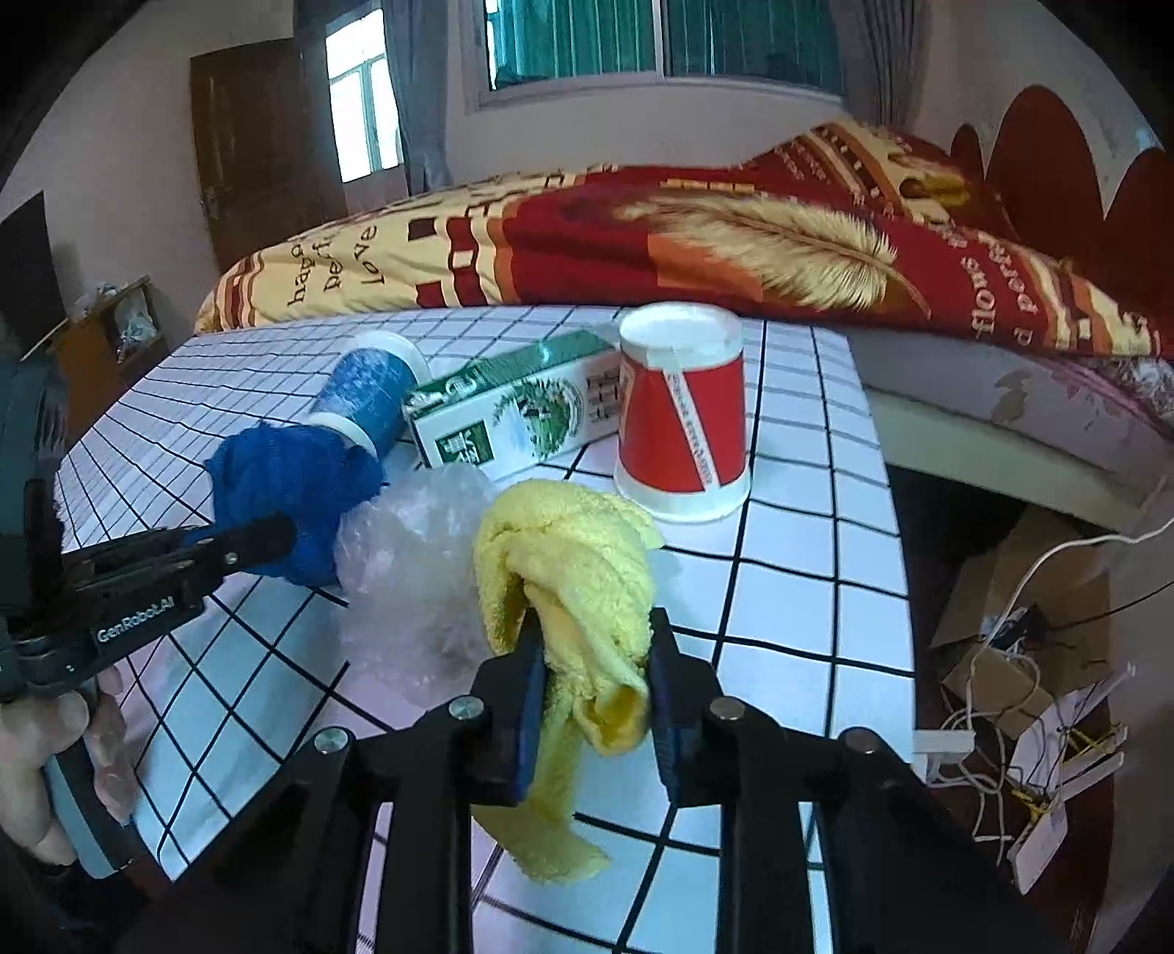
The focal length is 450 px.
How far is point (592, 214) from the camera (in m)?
0.42
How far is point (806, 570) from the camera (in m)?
0.18
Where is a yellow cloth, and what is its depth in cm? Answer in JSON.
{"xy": [566, 573], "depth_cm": 9.9}
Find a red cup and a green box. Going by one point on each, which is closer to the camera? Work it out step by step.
Red cup: at (683, 419), depth ≈ 17.1 cm
Green box: at (514, 419), depth ≈ 21.8 cm
Compare the depths: 17.1 < 21.8
Answer: red cup
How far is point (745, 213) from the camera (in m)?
0.39
